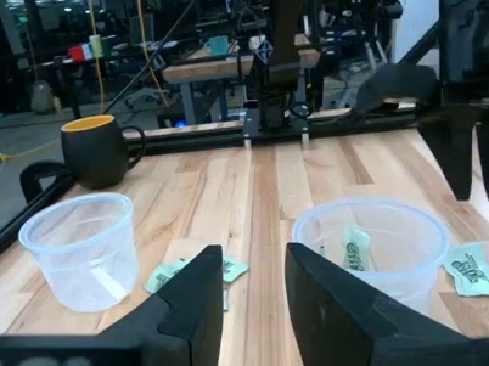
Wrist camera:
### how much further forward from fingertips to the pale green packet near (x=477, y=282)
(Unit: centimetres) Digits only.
19.6

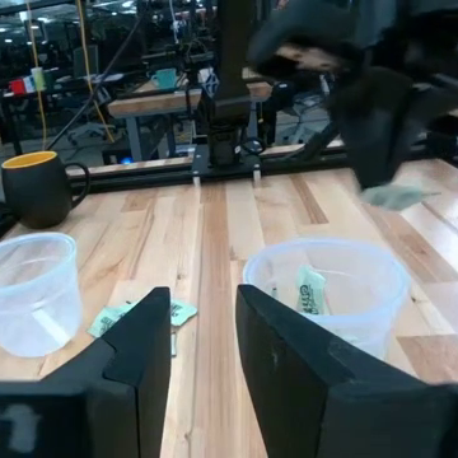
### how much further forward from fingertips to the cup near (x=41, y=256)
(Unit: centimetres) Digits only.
28.5

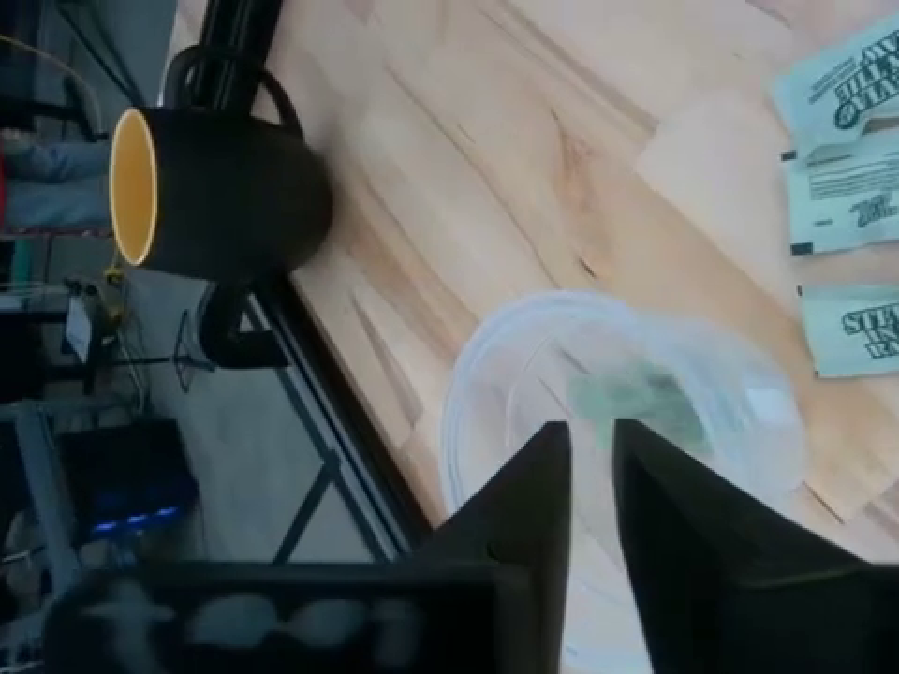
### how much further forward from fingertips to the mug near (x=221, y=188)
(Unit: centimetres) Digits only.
24.4

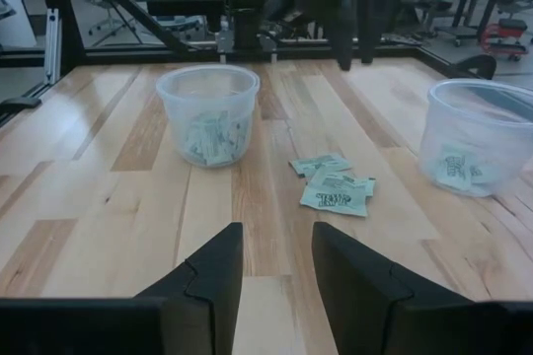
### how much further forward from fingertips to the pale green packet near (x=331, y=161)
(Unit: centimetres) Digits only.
25.2

